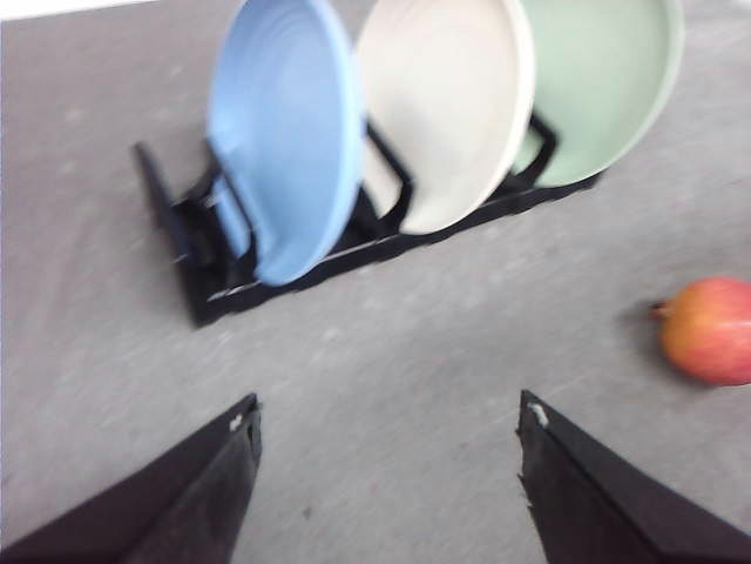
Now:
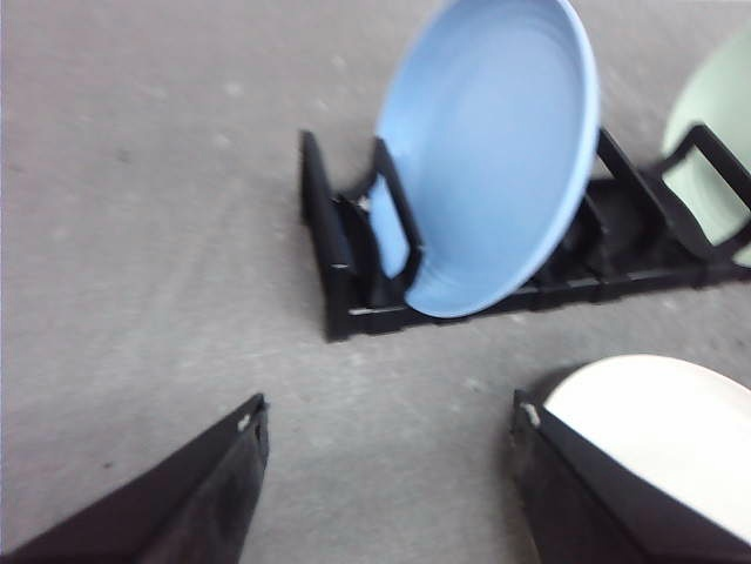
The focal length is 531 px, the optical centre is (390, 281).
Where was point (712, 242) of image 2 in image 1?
[516, 173]
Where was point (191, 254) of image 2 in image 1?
[54, 278]
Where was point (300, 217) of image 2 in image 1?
[154, 223]
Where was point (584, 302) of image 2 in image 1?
[421, 245]
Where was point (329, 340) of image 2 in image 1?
[196, 326]
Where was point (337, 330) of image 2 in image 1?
[203, 316]
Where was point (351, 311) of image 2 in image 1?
[210, 298]
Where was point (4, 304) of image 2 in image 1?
out of view
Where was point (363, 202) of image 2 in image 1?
[208, 198]
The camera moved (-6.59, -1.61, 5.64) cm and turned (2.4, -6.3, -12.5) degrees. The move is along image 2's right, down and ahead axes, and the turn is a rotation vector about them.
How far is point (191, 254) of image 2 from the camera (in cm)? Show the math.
Same point in image 1: (54, 278)
Lens distortion: small
With the camera's turn undone = (54, 278) rotated by (-2.4, 6.3, 12.5) degrees = (136, 237)
Shift in x = 136 - 191 = -55 px
Pixels from centre = 136 - 390 = -254 px
Depth = (focal length · move right - pixels from centre · move ahead) / shift = (531 · (-6.59) - (-254) · 5.64) / (-55) = (-3499.29 - (-1432.56)) / (-55) = -2066.73 / (-55) = 37.6 cm
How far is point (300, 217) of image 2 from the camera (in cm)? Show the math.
Same point in image 1: (154, 223)
Lens distortion: small
With the camera's turn undone = (154, 223) rotated by (-2.4, 6.3, 12.5) degrees = (236, 206)
Shift in x = 236 - 300 = -64 px
Pixels from centre = 236 - 390 = -154 px
Depth = (focal length · move right - pixels from centre · move ahead) / shift = (531 · (-6.59) - (-154) · 5.64) / (-64) = (-3499.29 - (-868.56)) / (-64) = -2630.73 / (-64) = 41.1 cm
